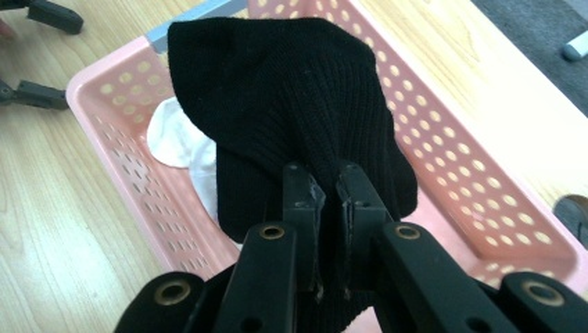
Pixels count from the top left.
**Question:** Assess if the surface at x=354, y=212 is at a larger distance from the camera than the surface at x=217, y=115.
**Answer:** No

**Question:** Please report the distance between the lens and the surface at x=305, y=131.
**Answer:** 0.091 m

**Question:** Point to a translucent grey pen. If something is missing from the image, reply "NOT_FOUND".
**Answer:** NOT_FOUND

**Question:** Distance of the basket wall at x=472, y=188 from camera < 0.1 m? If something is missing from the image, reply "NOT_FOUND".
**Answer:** No

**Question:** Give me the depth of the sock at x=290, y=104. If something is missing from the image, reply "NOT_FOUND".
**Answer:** 0.093 m

